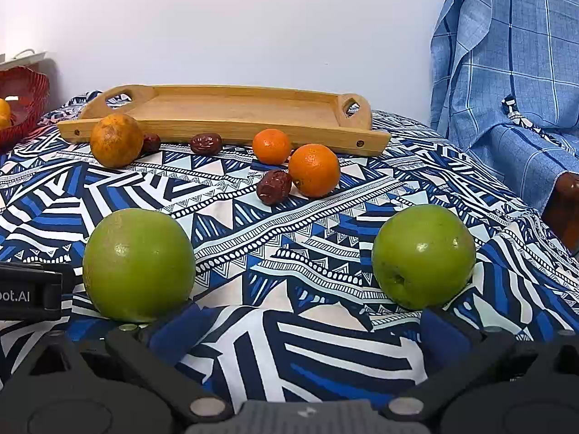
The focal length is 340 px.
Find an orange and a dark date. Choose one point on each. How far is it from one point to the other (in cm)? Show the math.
Orange: at (313, 167), depth ≈ 24.4 cm
Dark date: at (272, 188), depth ≈ 23.8 cm
Offset in the image plane ≈ 3.3 cm
Depth offset = 24.4 − 23.8 = 0.6 cm
Total distance = √(offset in the image plane² + depth offset²) = √(3.3² + 0.6²) = 3.4 cm
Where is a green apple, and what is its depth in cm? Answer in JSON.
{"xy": [425, 250], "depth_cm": 16.0}
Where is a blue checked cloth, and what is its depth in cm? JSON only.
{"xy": [541, 22], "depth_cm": 51.3}
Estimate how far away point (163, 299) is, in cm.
13.3
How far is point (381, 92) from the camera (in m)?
0.723
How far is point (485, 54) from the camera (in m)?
0.558
